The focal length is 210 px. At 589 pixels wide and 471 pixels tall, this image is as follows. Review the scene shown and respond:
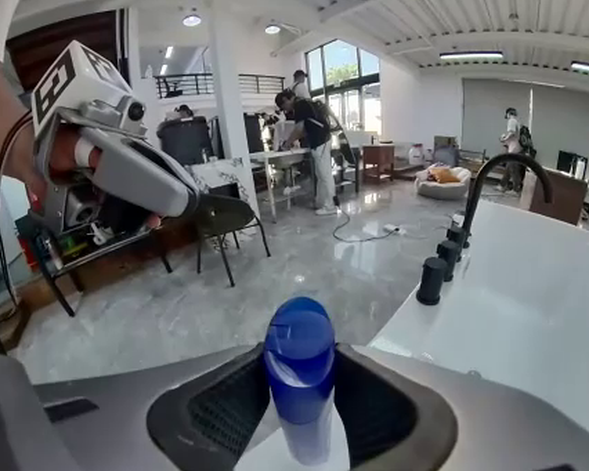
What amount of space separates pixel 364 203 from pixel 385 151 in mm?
1649

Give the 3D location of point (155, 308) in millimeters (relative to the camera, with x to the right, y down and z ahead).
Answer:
(-974, 502, 1265)

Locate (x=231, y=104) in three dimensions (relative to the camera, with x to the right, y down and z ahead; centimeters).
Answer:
(-68.2, -141.5, 201.2)

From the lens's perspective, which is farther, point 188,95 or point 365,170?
point 188,95

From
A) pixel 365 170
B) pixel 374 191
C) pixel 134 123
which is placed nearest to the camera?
pixel 134 123

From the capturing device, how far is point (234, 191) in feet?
6.308

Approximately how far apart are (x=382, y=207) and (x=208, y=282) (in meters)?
2.264

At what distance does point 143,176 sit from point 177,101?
8.390 metres

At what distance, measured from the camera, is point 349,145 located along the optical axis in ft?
7.775

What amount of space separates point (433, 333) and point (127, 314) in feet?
5.719

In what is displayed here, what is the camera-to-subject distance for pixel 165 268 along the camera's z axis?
1748 mm

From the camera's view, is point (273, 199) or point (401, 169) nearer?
point (273, 199)

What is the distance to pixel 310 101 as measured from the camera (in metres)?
2.074

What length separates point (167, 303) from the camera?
1.311 meters

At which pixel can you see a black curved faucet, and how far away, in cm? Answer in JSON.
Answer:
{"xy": [476, 185], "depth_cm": 43.2}

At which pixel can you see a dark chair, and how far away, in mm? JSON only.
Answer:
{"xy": [220, 220], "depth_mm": 1339}

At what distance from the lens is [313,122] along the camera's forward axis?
215.1 cm

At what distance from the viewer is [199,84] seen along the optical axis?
262.12 inches

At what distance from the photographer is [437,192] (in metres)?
2.782

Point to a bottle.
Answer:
[300, 363]
